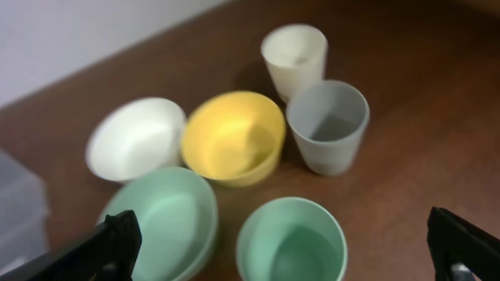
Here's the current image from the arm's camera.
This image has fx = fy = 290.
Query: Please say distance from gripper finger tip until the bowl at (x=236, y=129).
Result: 28.8 centimetres
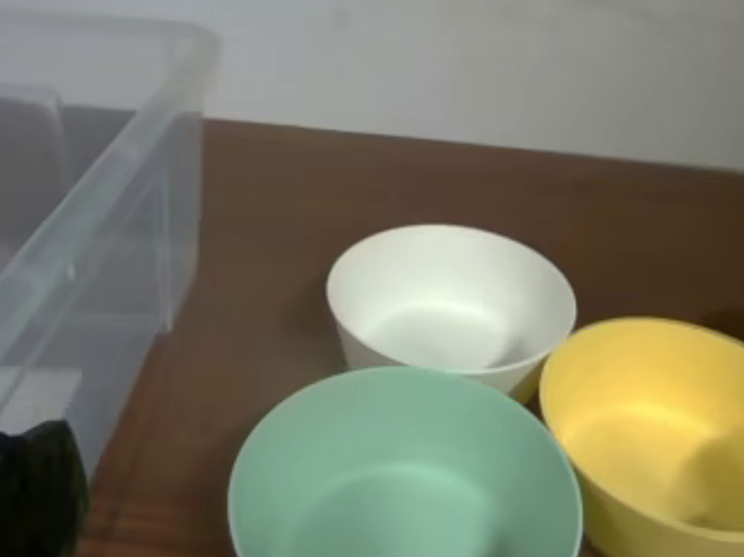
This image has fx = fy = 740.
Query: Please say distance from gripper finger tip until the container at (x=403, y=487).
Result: 22.4 centimetres
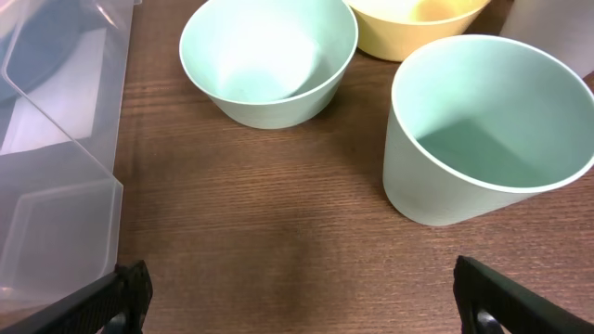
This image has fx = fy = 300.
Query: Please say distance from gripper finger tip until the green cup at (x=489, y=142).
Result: 14.0 centimetres
